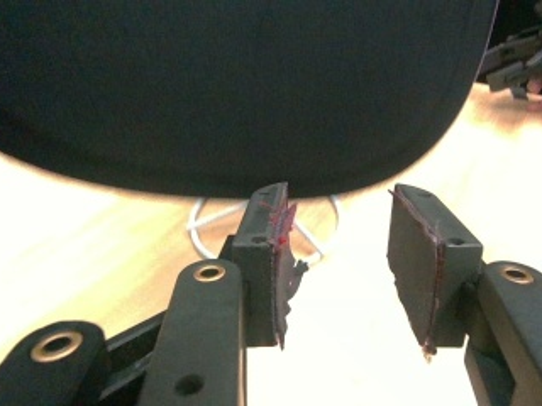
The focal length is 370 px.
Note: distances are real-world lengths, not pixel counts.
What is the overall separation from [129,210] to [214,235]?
9.0 centimetres

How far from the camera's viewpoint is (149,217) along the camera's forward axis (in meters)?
0.340

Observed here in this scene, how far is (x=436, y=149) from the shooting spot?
411mm

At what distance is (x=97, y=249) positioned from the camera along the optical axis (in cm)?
31.1

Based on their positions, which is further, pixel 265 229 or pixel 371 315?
pixel 371 315

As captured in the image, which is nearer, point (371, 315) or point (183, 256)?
point (371, 315)

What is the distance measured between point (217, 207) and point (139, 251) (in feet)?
0.252

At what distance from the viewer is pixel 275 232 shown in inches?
3.18

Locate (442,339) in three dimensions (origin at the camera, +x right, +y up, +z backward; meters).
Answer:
(0.038, -0.030, -0.078)

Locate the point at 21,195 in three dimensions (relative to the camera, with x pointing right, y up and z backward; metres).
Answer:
(-0.239, 0.007, -0.376)

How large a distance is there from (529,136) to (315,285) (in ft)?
1.172

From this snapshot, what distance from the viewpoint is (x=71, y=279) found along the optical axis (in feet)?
0.941

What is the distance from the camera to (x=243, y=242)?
77 millimetres

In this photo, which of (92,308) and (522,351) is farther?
(92,308)

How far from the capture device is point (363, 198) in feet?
1.133

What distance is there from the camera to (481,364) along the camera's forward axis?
0.065 metres

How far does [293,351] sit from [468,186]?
24.7cm

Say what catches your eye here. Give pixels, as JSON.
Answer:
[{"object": "black cap", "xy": [219, 83]}]
